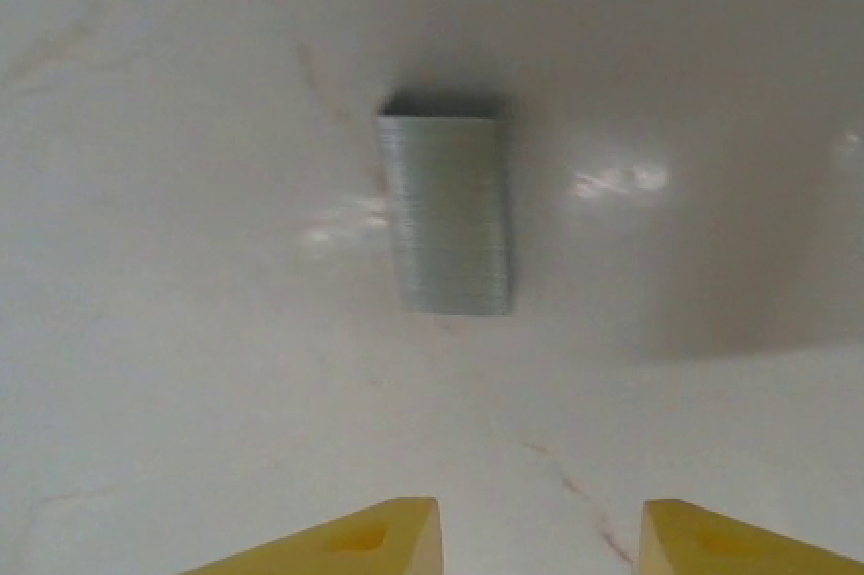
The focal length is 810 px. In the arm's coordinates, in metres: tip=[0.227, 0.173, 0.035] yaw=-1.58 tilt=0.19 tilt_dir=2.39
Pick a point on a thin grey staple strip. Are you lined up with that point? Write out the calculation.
Thin grey staple strip: pixel (441, 138)
Where the gripper would land: (562, 399)
Gap right in the picture: about -0.014 m
Gap up in the picture: about 0.040 m
Picture right, in the arm's axes = (cos(yaw), sin(yaw)) = (cos(-1.58), sin(-1.58)) = (-0.009, -1.000)
Picture up, in the arm's axes = (-sin(yaw), cos(yaw)) = (1.000, -0.009)
Move = gap right * picture right + gap up * picture up = -0.014 * (-0.009, -1.000) + 0.040 * (1.000, -0.009) = (0.040, 0.014) m
New position = tip + move = (0.227, 0.173) + (0.040, 0.014) = (0.267, 0.187) m
Distance to move = sqrt(0.040^2 + 0.014^2) = 0.042 m
Lined up (within 0.02 m)? 0.042 >= 0.02, so no
